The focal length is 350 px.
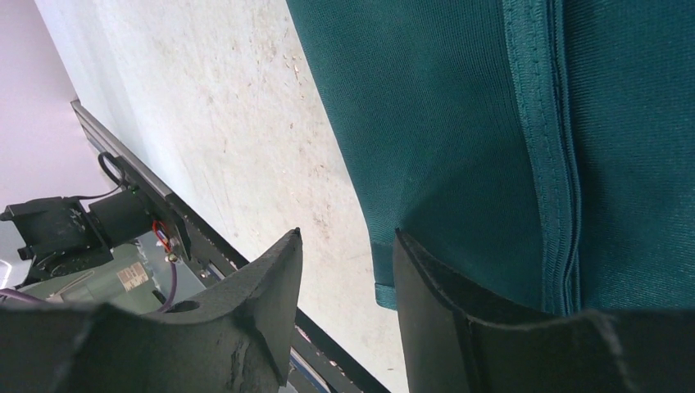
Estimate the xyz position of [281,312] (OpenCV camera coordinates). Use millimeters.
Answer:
(-20, 34, 103)

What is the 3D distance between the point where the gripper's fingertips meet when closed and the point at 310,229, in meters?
0.064

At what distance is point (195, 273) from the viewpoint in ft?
1.515

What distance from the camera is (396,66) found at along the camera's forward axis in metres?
0.116

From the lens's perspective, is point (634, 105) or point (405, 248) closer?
point (634, 105)

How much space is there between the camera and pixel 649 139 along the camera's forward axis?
7.8 cm

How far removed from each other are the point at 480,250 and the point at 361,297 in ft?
0.313

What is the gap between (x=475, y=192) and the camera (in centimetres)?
11.5

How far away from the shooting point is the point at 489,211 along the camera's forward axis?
0.377 feet

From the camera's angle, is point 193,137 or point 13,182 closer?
point 193,137

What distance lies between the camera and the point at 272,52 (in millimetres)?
162

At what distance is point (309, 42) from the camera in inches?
5.41

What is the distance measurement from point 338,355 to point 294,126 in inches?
7.08

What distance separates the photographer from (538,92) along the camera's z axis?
0.086m

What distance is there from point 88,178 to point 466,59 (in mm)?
815

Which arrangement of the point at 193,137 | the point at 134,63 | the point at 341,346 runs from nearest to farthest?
the point at 341,346, the point at 193,137, the point at 134,63

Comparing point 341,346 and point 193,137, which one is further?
point 193,137

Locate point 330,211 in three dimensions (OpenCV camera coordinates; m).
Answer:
(-0.010, 0.008, 0.186)

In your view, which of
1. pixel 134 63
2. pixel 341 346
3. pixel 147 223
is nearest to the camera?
pixel 341 346

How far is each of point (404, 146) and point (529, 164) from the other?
4.4cm

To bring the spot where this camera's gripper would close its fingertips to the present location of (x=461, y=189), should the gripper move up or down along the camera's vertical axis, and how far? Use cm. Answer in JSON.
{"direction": "up", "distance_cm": 1.9}

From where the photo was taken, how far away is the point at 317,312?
10.09 inches

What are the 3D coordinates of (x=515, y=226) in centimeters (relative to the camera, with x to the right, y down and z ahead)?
(5.2, 0.9, 11.1)

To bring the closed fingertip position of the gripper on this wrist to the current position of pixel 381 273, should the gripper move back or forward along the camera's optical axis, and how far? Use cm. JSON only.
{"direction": "forward", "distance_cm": 2.1}

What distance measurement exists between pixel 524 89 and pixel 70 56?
1.913 feet

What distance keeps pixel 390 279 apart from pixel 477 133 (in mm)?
87

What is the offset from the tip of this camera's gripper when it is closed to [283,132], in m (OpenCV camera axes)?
(-0.034, -0.051, 0.035)
